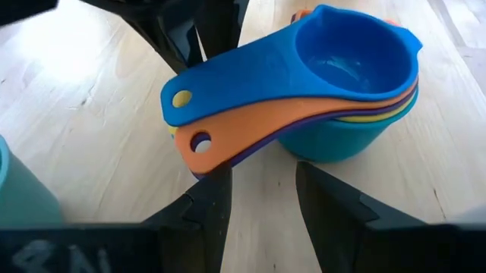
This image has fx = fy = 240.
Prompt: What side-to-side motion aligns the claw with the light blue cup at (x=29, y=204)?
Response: 102 mm to the left

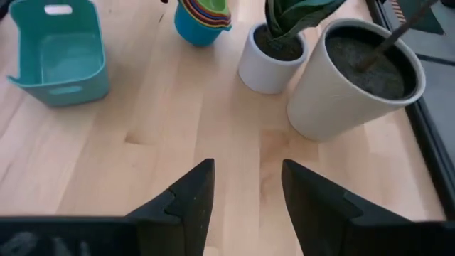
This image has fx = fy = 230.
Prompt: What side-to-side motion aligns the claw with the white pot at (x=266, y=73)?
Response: 51 mm to the right

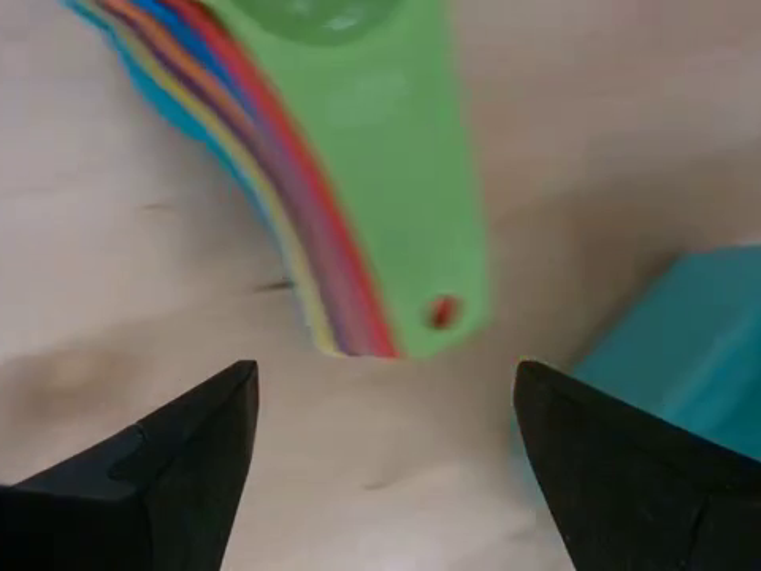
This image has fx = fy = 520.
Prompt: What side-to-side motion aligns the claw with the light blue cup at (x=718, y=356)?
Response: 126 mm to the right

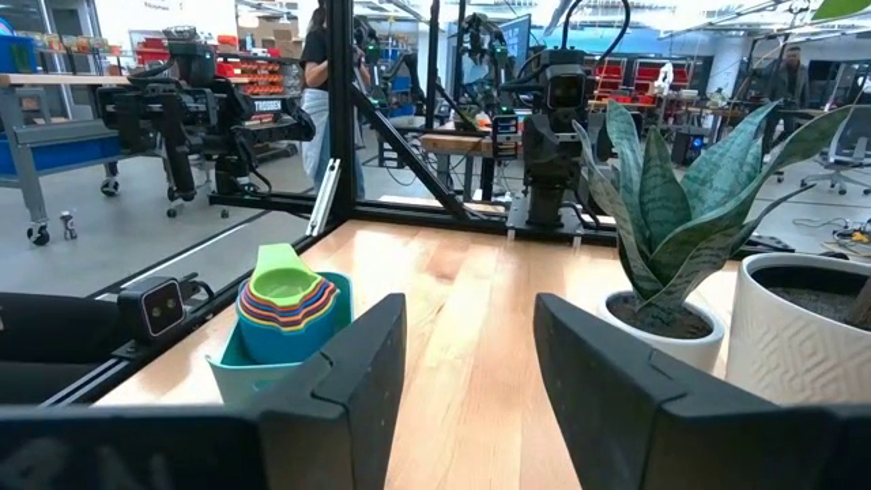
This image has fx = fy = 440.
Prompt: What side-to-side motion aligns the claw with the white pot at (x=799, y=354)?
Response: 192 mm to the right

